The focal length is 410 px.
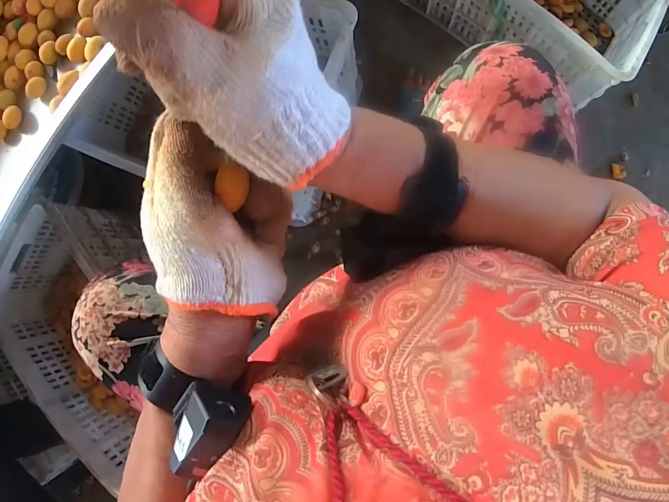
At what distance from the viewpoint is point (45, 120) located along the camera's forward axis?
478mm

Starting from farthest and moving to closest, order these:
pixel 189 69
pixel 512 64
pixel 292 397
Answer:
pixel 512 64 > pixel 292 397 > pixel 189 69

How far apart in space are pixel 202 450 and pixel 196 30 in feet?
0.662

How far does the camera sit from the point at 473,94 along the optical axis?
333 mm

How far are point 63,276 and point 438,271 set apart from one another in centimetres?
99.6

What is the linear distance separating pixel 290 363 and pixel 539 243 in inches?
6.64

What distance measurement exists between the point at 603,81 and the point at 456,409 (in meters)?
0.658

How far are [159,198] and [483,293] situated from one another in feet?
0.551

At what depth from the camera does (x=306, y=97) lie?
16.1cm

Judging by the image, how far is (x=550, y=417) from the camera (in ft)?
0.423

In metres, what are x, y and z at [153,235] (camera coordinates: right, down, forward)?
(-0.094, -0.006, 0.197)

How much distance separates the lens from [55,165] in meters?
0.753

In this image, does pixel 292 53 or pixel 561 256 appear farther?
pixel 561 256

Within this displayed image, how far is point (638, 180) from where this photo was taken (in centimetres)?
75.4

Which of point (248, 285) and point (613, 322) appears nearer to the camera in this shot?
point (613, 322)

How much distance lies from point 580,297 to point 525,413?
6.2 cm

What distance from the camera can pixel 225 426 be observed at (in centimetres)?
19.5

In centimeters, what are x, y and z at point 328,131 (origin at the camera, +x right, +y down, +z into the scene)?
(-0.3, -5.2, 17.3)

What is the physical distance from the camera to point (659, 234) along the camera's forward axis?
167 mm

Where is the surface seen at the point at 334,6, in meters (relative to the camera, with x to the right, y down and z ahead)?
(-0.001, -0.374, 0.544)

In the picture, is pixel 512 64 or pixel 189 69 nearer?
pixel 189 69

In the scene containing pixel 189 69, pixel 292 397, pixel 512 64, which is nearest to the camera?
pixel 189 69

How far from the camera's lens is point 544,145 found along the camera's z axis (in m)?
0.320
